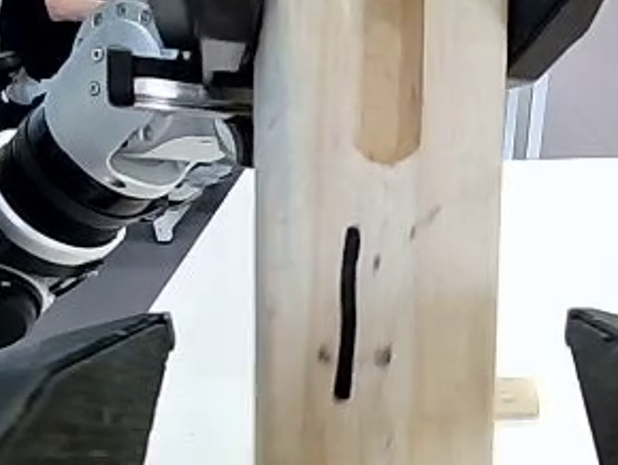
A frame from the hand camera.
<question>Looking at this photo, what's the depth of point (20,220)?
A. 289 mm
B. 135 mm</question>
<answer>A</answer>
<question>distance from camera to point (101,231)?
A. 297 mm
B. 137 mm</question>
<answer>A</answer>
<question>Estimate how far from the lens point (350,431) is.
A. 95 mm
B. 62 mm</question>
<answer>A</answer>
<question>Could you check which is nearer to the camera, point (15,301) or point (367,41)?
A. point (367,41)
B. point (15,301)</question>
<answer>A</answer>
